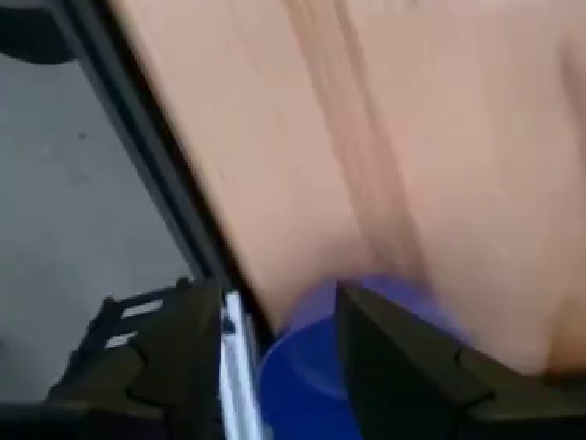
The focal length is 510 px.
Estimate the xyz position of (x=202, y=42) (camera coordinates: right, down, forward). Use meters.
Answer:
(-0.041, -0.080, 0.225)

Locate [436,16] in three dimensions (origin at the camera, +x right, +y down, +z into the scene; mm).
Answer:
(58, -84, 215)

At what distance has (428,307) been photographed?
0.918ft

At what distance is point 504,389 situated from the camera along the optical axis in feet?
0.213

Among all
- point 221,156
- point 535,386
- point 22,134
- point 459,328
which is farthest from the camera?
point 22,134

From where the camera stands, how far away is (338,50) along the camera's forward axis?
0.734 feet

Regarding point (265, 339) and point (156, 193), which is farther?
point (265, 339)

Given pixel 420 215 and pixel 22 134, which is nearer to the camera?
pixel 420 215

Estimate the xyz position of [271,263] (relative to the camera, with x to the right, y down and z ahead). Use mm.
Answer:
(-13, 24, 280)

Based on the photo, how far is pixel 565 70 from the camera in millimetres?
223

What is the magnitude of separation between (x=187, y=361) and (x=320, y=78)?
7.20 inches

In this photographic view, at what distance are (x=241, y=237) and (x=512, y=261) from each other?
0.139 metres

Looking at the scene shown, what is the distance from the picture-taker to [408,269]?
275 millimetres

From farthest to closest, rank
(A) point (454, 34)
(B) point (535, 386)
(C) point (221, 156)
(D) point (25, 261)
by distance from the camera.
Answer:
(D) point (25, 261), (C) point (221, 156), (A) point (454, 34), (B) point (535, 386)

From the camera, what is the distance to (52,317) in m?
1.128

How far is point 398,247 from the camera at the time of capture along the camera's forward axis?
26.9 cm

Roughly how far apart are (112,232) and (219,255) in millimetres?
805

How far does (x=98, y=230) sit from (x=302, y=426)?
2.750 ft

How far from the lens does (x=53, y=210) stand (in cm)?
99.4

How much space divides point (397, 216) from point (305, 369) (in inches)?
3.95

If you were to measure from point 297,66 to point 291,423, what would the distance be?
0.623 feet

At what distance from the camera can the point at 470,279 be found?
27.5cm

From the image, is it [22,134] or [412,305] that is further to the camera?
[22,134]
